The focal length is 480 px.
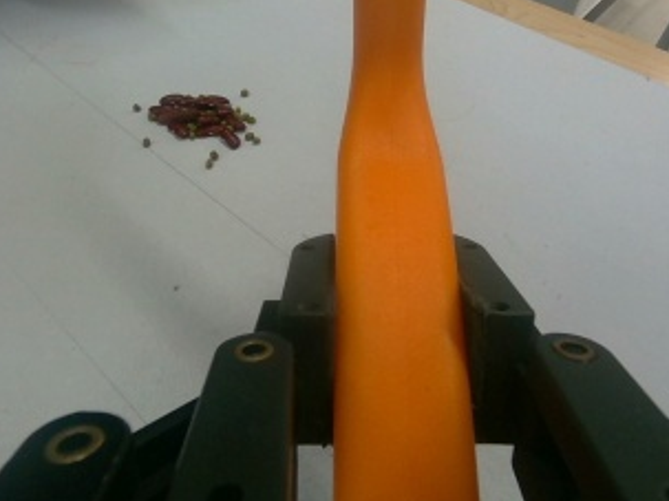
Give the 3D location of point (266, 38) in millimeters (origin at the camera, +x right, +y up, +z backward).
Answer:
(-51, 158, -355)

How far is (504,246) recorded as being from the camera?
0.240 meters

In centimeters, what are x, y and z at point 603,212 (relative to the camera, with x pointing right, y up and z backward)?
(14.6, 2.0, -25.7)

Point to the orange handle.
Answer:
(394, 257)

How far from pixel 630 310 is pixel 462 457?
18.7 centimetres

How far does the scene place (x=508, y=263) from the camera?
233 millimetres

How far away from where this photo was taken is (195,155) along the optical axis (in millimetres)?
274

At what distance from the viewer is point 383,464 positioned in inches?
2.81

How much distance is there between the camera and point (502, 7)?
0.446 metres

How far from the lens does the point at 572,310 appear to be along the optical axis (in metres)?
0.218

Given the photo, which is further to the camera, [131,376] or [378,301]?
[131,376]

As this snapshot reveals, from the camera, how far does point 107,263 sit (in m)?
0.225

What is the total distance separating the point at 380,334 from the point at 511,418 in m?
0.025

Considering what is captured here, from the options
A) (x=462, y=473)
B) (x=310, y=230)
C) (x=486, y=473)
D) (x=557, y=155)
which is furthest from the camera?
(x=557, y=155)

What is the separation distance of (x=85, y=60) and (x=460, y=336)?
34.3 centimetres

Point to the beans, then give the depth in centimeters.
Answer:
(199, 115), 28.9 centimeters

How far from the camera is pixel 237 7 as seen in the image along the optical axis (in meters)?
0.381

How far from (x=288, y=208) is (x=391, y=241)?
16.4 cm
